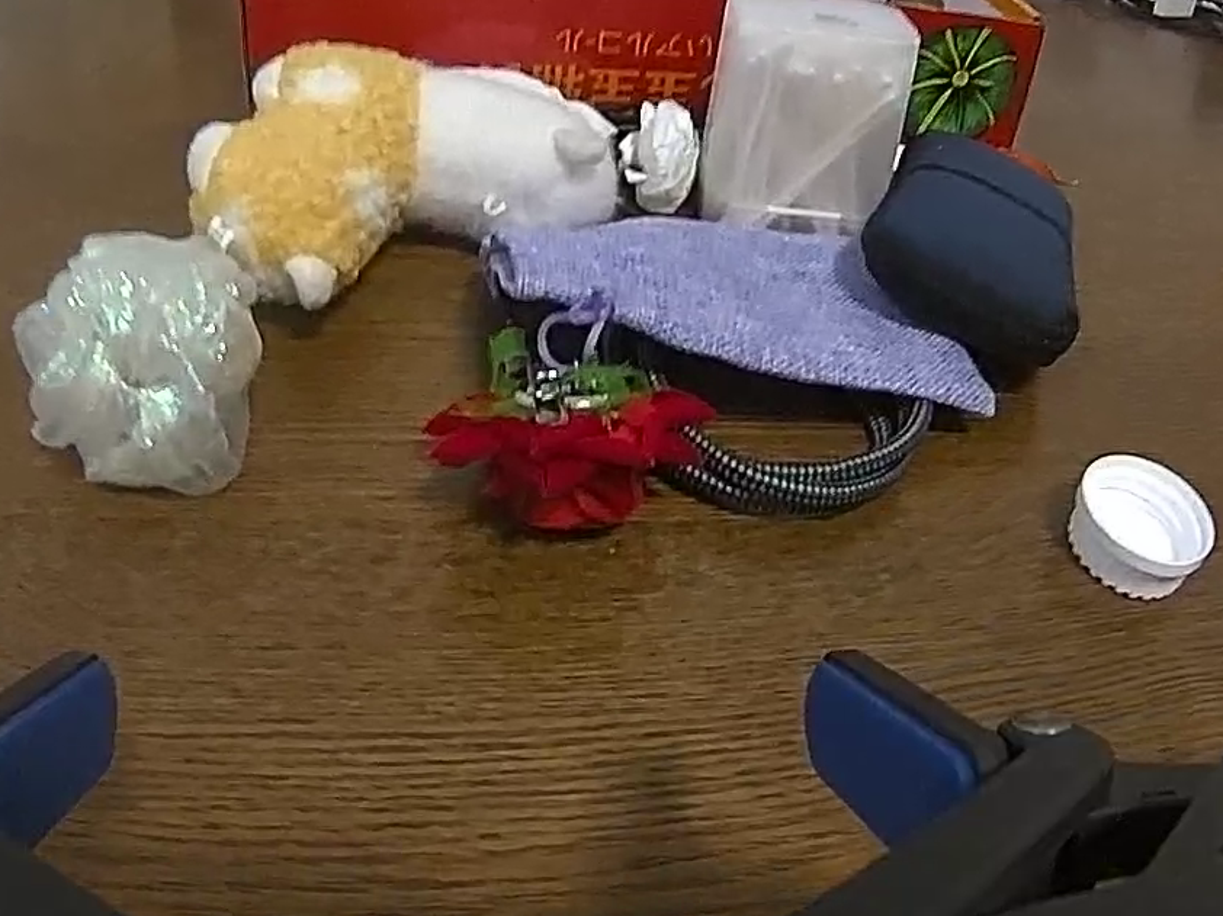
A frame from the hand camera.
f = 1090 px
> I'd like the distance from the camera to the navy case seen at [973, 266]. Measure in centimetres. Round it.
Estimated at 29cm.
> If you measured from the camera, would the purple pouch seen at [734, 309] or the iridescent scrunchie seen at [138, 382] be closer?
The iridescent scrunchie is closer to the camera.
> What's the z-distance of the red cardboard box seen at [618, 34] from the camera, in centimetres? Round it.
It's about 39cm away.
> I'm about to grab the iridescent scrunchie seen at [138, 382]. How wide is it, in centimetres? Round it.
About 6cm across.
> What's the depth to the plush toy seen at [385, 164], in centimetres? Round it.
32cm.
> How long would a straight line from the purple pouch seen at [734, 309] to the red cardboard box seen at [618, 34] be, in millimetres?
It comes to 155mm.
